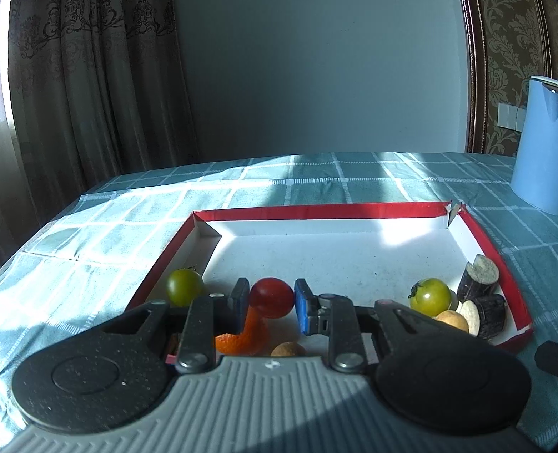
Check which of the point at column 177, row 14 and the point at column 350, row 356 is farther from the camera.
a: the point at column 177, row 14
b: the point at column 350, row 356
Answer: a
What is the distance between the camera and the point at column 450, row 94?
a: 0.772 m
b: 1.435 m
c: 2.665 m
Answer: a
Which of the point at column 358, row 105 or the point at column 491, row 221 is the shorter distance from the camera?
a: the point at column 358, row 105
b: the point at column 491, row 221
Answer: b
Let me know the depth of the point at column 303, row 345.
a: 0.089 m
b: 0.044 m
c: 0.182 m
d: 0.369 m
Answer: c
How far do you reckon the point at column 491, row 221 is from the point at column 450, row 94?
a: 2.377 m
b: 4.121 m
c: 1.371 m
d: 0.791 m
Answer: d
Let me know the depth of the point at column 246, row 35.
a: 4.486 m
b: 0.912 m
c: 1.551 m
d: 2.638 m
Answer: b
